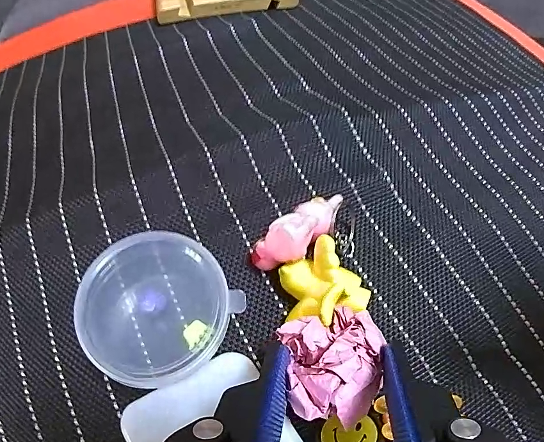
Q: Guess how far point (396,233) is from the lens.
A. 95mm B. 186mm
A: B. 186mm
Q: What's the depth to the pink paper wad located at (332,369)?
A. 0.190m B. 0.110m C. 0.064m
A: B. 0.110m
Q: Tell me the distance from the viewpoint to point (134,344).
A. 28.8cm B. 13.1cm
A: B. 13.1cm
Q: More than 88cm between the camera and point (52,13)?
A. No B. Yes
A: A. No
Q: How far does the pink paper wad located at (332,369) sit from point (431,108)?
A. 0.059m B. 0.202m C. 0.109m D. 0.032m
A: B. 0.202m
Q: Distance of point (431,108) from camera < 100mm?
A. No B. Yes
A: A. No
